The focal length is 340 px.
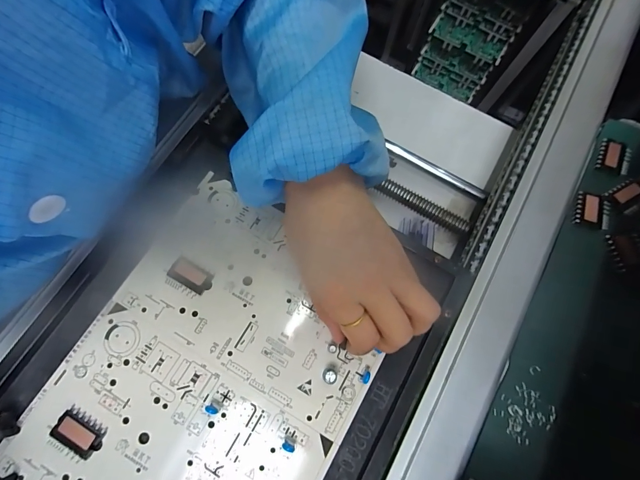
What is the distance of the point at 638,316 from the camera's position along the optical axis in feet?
0.870

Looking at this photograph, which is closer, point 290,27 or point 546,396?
point 290,27

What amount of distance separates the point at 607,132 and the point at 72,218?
45.2 cm

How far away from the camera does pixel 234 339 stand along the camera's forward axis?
0.261 m

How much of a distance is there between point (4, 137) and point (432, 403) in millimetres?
304

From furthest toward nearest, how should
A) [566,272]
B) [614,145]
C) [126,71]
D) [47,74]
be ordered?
[614,145] > [566,272] > [126,71] > [47,74]

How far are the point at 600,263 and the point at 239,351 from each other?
306mm

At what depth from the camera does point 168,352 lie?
257 millimetres

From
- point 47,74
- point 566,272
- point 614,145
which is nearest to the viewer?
point 47,74

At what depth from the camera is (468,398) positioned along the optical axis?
25.5 centimetres

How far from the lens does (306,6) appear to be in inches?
8.51

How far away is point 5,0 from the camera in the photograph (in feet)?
0.460

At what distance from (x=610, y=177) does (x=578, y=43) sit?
166 millimetres

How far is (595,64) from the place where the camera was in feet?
1.115

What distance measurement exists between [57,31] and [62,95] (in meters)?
0.037

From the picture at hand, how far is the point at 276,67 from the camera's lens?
222 millimetres

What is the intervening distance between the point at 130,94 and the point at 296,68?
0.103 metres

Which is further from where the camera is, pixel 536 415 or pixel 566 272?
pixel 566 272

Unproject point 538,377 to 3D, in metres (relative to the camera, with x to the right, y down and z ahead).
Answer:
(0.170, 0.107, 0.261)

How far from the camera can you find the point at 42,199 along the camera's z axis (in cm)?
18.5

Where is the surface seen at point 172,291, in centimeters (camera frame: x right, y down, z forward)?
(-11.8, 4.1, 27.0)

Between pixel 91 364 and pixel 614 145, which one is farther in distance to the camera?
pixel 614 145

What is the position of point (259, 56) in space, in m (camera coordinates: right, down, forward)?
(-0.041, -0.124, 0.228)
